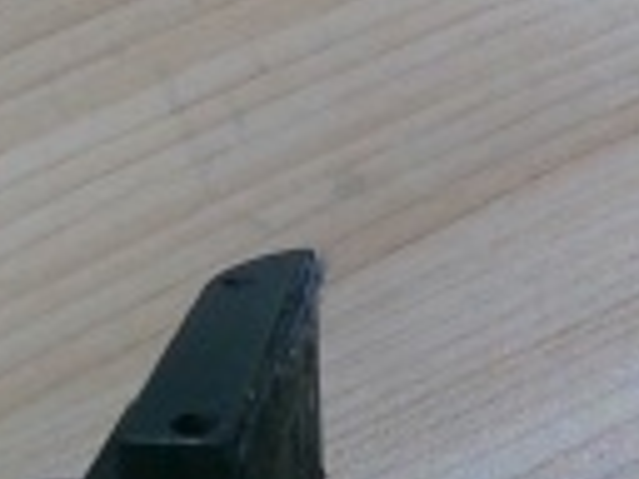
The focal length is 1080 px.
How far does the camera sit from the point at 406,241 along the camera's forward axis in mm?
167

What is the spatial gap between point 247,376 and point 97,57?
0.425 feet

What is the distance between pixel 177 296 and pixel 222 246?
0.01m

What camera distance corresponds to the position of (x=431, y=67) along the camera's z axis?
0.19 meters

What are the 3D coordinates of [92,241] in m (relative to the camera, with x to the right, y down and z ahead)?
(-0.036, 0.001, 0.177)

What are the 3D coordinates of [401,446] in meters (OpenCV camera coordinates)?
(0.012, 0.029, 0.148)

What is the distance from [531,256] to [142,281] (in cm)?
6.0

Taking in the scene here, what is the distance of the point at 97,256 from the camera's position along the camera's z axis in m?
0.17

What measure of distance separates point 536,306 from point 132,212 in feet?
0.22

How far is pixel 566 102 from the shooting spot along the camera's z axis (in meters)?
0.18

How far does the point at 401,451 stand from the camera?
14.8 cm

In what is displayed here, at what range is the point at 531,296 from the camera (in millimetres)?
158

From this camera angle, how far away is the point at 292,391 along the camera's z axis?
3.62 inches

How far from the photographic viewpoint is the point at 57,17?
8.18 inches

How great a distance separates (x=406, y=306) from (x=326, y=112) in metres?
0.04

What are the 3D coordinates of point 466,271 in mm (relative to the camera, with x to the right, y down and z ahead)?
(22, 5, 162)

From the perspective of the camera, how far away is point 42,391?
16.4 cm

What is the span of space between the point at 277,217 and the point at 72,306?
34 mm
